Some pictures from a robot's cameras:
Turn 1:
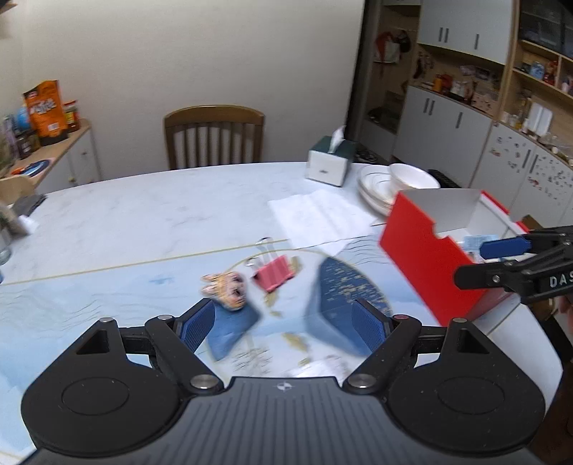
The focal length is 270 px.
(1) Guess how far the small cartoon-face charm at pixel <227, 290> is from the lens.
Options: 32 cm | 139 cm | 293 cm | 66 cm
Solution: 32 cm
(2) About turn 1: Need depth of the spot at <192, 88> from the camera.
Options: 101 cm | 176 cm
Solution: 101 cm
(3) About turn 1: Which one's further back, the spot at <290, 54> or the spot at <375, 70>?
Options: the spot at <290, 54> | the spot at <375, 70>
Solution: the spot at <375, 70>
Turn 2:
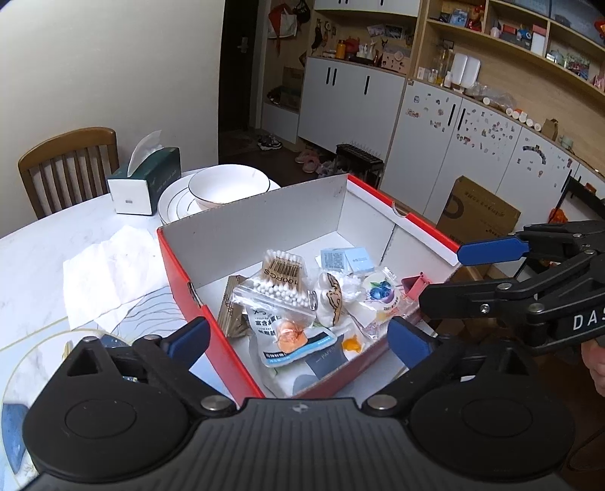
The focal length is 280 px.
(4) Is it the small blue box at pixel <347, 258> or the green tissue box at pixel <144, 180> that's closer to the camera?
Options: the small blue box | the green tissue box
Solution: the small blue box
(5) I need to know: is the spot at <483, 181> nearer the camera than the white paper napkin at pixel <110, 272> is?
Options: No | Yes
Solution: No
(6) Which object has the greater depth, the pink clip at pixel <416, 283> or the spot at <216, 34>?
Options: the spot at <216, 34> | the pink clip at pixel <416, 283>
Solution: the spot at <216, 34>
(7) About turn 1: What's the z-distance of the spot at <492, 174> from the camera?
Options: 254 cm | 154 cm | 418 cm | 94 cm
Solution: 154 cm
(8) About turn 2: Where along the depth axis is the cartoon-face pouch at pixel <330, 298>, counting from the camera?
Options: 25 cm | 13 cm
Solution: 25 cm
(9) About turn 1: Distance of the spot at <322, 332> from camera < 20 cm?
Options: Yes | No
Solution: No
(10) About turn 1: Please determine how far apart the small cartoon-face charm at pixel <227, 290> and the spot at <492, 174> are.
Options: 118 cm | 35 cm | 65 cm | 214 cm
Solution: 214 cm
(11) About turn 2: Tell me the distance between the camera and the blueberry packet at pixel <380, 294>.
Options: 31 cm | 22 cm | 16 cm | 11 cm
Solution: 31 cm
